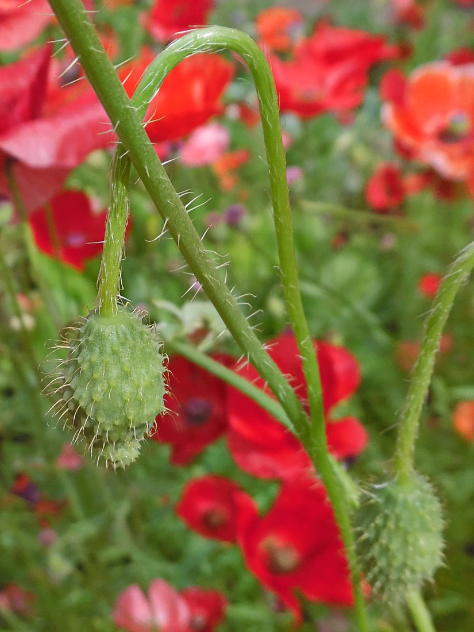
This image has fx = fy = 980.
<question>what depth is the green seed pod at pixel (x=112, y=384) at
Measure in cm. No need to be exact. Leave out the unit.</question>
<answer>13</answer>
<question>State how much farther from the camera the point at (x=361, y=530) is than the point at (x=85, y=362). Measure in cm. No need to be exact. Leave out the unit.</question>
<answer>3</answer>
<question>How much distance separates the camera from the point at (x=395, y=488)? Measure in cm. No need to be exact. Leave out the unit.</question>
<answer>16</answer>
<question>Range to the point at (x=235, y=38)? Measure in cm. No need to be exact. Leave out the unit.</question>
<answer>12</answer>
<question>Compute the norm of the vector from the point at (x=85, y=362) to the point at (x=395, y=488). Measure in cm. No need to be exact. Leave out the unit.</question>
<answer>6</answer>
